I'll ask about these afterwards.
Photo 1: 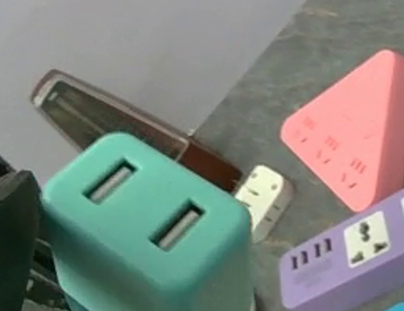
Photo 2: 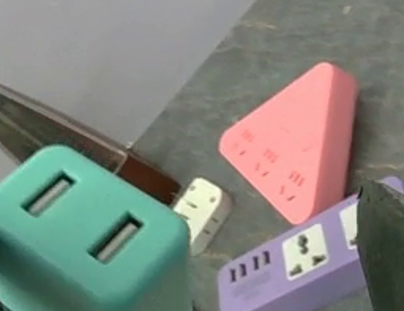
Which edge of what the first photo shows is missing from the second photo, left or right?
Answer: Left.
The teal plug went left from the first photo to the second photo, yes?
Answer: Yes.
